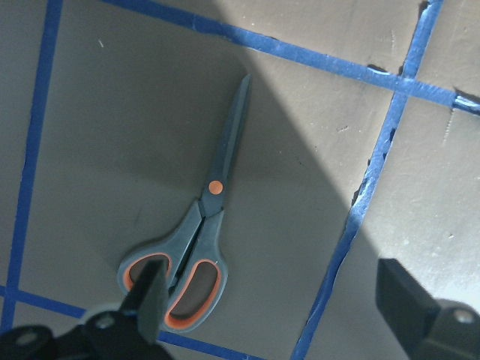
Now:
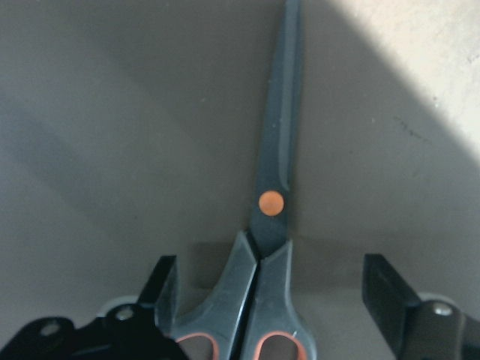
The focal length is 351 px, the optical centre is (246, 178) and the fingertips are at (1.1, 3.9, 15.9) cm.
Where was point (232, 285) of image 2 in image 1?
[185, 229]
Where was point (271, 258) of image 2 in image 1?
[210, 218]
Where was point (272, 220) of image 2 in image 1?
[215, 197]
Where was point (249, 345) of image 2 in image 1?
[189, 264]
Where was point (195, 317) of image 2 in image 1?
[161, 243]
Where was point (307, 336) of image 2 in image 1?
[223, 264]
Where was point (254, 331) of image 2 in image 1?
[194, 257]
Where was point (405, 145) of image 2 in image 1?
[296, 168]
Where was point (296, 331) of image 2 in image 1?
[217, 261]
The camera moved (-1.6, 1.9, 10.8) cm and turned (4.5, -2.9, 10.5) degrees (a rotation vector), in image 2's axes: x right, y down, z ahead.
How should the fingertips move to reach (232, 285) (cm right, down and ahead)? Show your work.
In image 1: (185, 229)
Lens distortion: small
Corrected for the turn = (185, 229) rotated by (-4.5, 2.9, -10.5) degrees = (215, 266)
Disparity in y = 266 − 285 = -19 px
Pixels from centre = 266 − 178 = 88 px
Depth = (focal length × move down − pixels from centre × move ahead) / disparity = (351 × 1.9 − 88 × 10.8) / (-19) = (666.9 − 950.4) / (-19) = -283.5 / (-19) = 14.9 cm
Right of the camera = (x − centre x) × depth / focal length = (232 − 246) × 14.9 / 351 = -0.6 cm
Down from the camera = (y − centre y) × depth / focal length = (285 − 178) × 14.9 / 351 = 4.5 cm
From the fingertips = (right, down, depth) − fingertips = (-0.6, 4.5, 14.9) − (1.1, 3.9, 15.9) = (-1.7, 0.6, -1.0) cm
Between the fingers? yes
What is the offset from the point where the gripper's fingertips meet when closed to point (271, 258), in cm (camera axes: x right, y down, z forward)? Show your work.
In image 1: (210, 218)
Lens distortion: small
Corrected for the turn = (210, 218) rotated by (-4.5, 2.9, -10.5) degrees = (238, 250)
Disparity in x = 238 − 271 = -33 px
Pixels from centre = 238 − 246 = -8 px
Depth = (focal length × move right − pixels from centre × move ahead) / disparity = (351 × (-1.6) − (-8) × 10.8) / (-33) = (-561.6 − (-86.4)) / (-33) = -475.2 / (-33) = 14.4 cm
Right of the camera = (x − centre x) × depth / focal length = (271 − 246) × 14.4 / 351 = 1.0 cm
Down from the camera = (y − centre y) × depth / focal length = (258 − 178) × 14.4 / 351 = 3.3 cm
From the fingertips = (right, down, depth) − fingertips = (1.0, 3.3, 14.4) − (1.1, 3.9, 15.9) = (-0.1, -0.6, -1.5) cm
Between the fingers? yes
